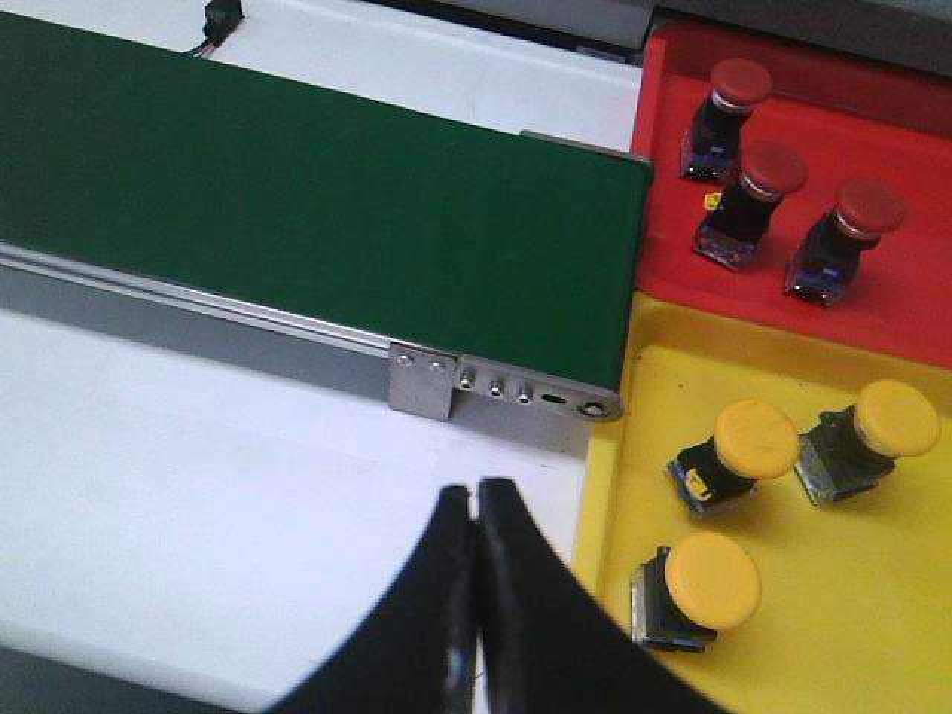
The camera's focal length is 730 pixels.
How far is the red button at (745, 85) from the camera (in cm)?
46.5
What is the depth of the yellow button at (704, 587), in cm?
30.7
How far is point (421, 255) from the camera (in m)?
0.369
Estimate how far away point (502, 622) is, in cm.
7.8
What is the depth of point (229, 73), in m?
0.420
